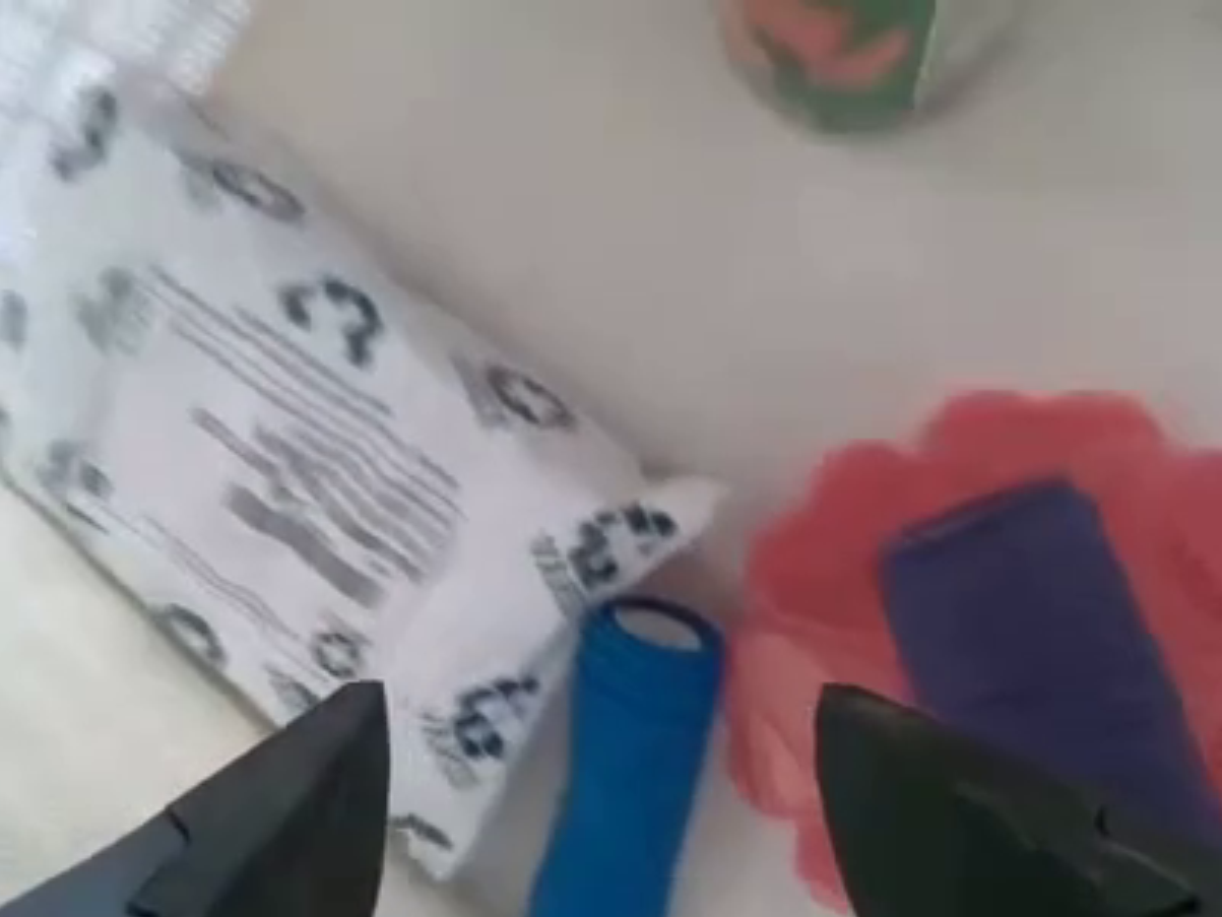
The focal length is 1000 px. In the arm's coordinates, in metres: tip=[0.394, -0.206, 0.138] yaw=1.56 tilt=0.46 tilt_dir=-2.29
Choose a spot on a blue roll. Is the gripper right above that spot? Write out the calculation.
Blue roll: at (644, 680)
Where the gripper would land: (756, 603)
Offset right in the picture ≈ -0.021 m
Offset up in the picture ≈ -0.016 m
Picture right, in the arm's axes = (cos(yaw), sin(yaw)) = (cos(1.56), sin(1.56)) = (0.011, 1.000)
Picture up, in the arm's axes = (-sin(yaw), cos(yaw)) = (-1.000, 0.011)
Move = offset right × picture right + offset up × picture up = -0.021 × (0.011, 1.000) + (-0.016) × (-1.000, 0.011) = (0.016, -0.021) m
Goal = tip + move = (0.394, -0.206) + (0.016, -0.021) = (0.410, -0.227) m
Distance to move = √(0.016² + (-0.021)²) = 0.026 m
Lined up (within 0.02 m)? 0.026 ≥ 0.02, so no
